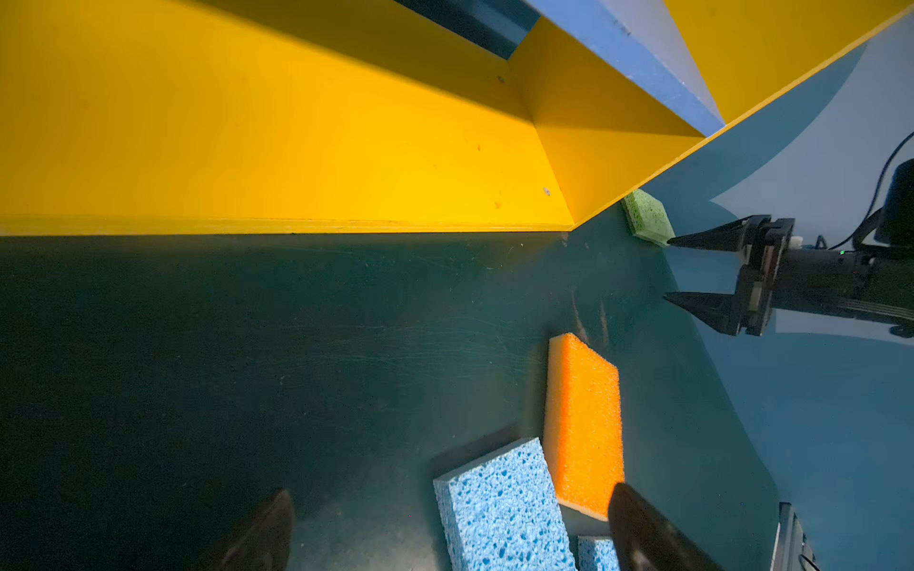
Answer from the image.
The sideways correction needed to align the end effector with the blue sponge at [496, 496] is three centimetres right.
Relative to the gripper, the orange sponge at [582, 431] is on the right.
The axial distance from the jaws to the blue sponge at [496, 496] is five centimetres.
